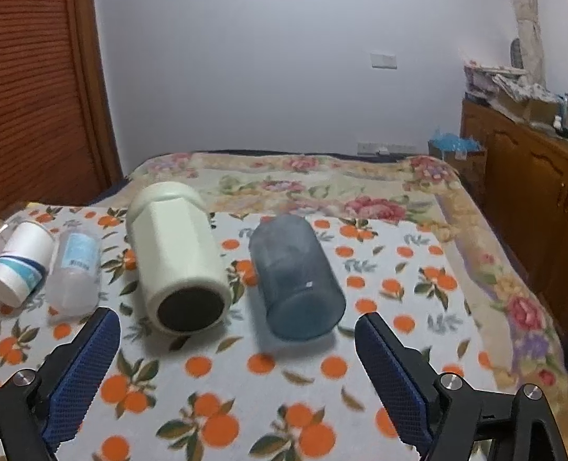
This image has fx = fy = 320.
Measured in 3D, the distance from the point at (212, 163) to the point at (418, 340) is 124.0 centimeters.
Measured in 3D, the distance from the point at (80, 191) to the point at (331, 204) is 99.8 centimeters.
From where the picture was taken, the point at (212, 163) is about 135.2 centimeters away.
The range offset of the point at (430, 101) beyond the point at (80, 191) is 82.1 centimeters.
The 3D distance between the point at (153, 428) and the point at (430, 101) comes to 233.7 centimeters.
